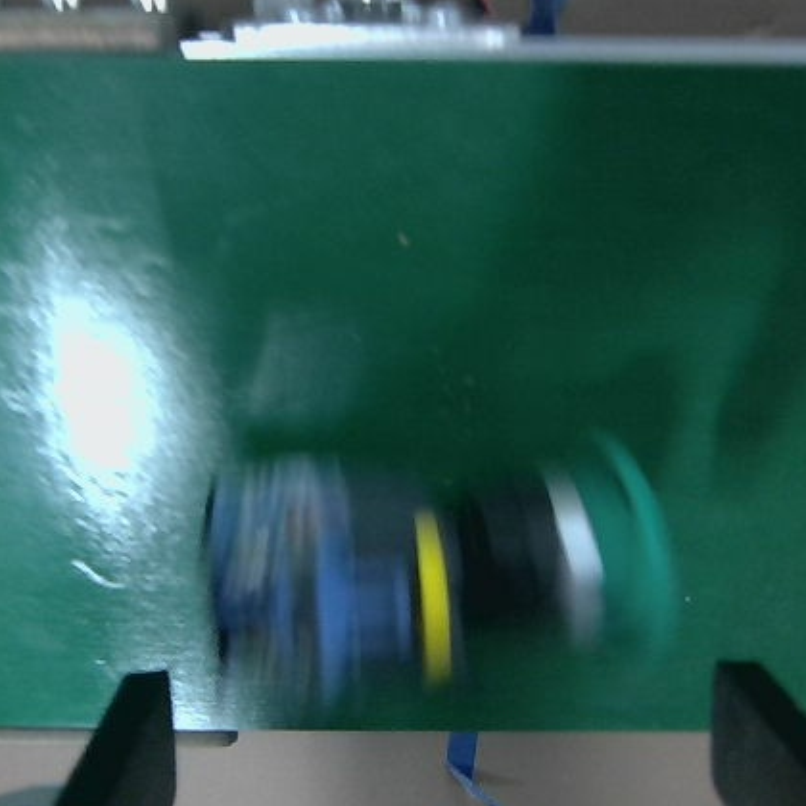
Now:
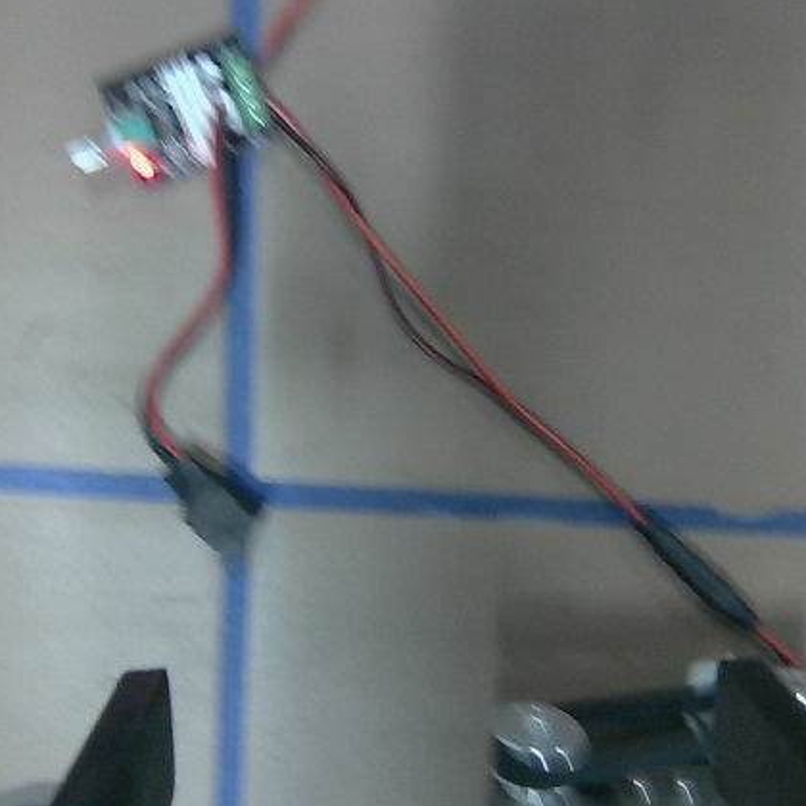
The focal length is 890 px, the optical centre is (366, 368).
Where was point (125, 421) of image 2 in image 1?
out of view
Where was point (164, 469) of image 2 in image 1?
out of view
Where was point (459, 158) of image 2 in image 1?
out of view
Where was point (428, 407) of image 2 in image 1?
out of view
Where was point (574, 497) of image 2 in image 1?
out of view
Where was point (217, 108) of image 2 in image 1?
out of view
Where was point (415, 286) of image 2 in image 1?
out of view
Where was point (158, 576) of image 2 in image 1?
out of view
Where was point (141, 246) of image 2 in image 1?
out of view
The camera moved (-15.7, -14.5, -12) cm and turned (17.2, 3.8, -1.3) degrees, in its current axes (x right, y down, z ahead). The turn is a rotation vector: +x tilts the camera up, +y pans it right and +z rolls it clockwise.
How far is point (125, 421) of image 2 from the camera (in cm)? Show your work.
Same point in image 1: out of view, so can't triangulate
Depth by eye ≈ 31.6 cm
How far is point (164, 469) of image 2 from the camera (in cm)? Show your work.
Same point in image 1: out of view, so can't triangulate
Depth by eye ≈ 31.8 cm
